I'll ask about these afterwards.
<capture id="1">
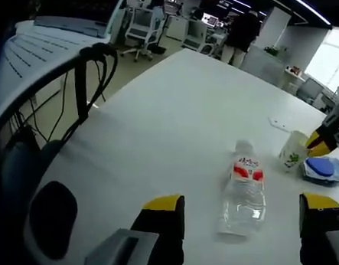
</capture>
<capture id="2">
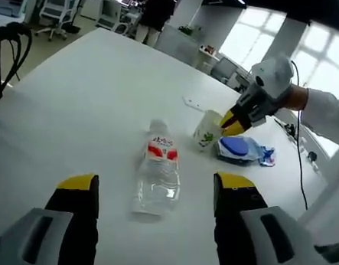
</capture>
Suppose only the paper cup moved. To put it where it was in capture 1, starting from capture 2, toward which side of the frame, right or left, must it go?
Right.

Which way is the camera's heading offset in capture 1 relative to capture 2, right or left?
Left.

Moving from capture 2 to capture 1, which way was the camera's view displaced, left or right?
Left.

